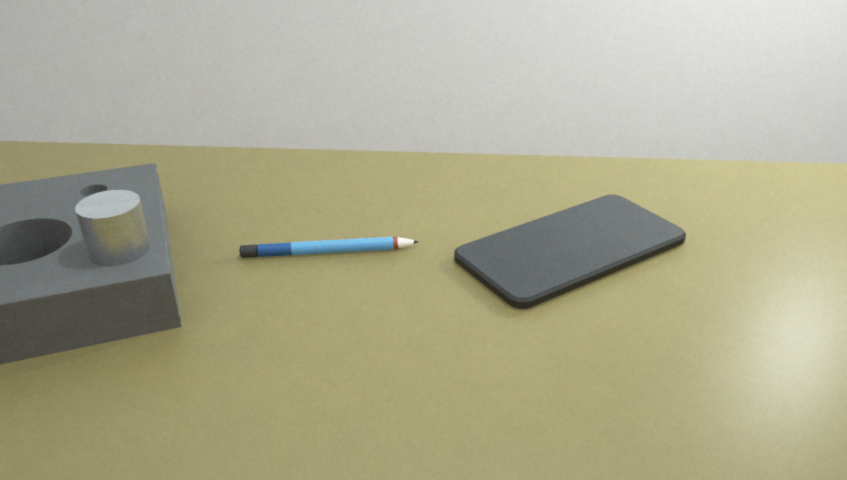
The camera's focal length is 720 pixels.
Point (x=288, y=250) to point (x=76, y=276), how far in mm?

134 millimetres

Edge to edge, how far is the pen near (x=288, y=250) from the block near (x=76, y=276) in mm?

43 millimetres

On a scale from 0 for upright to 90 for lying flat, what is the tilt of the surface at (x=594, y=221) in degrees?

90°

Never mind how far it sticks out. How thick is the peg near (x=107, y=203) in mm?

34 millimetres

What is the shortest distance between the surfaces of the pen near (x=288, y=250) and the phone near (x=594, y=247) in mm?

28 millimetres

